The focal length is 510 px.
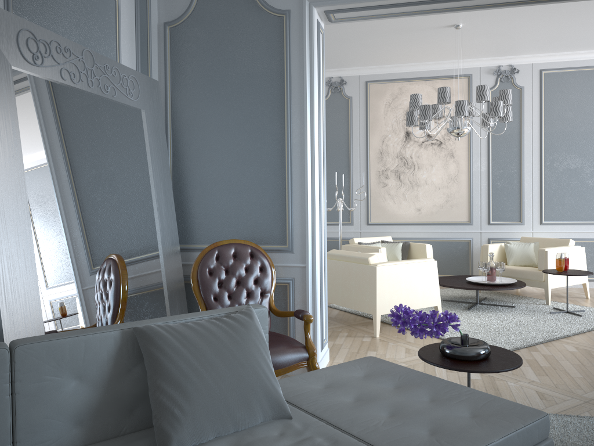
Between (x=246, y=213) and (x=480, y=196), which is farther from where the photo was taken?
(x=480, y=196)

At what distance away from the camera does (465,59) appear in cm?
621

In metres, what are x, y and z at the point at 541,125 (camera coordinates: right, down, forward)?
(2.90, -1.05, 6.10)

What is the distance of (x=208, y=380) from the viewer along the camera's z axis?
1.46m

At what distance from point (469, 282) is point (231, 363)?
3999mm

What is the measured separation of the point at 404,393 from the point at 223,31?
93.0 inches

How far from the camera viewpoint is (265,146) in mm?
3110

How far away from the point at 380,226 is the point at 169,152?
3858 millimetres

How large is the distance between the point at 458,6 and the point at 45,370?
2848 millimetres

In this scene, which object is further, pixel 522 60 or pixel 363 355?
pixel 522 60

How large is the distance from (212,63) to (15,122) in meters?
1.45

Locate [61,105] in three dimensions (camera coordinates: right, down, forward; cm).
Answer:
(-103, -47, 226)

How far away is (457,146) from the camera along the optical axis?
20.8 feet

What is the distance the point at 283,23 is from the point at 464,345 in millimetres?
2076

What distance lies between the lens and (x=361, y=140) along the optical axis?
6.60 m

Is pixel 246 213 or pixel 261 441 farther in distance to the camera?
pixel 246 213

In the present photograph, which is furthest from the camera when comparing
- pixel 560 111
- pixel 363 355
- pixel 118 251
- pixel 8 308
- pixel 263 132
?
pixel 560 111

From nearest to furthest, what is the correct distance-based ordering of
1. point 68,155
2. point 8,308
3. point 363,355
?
1. point 8,308
2. point 68,155
3. point 363,355

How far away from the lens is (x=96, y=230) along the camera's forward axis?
2.39 meters

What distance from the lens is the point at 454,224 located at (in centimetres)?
636

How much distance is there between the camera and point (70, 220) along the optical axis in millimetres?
2224

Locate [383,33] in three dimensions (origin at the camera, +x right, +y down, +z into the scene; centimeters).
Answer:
(88, -183, 522)

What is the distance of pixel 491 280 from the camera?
16.4 ft
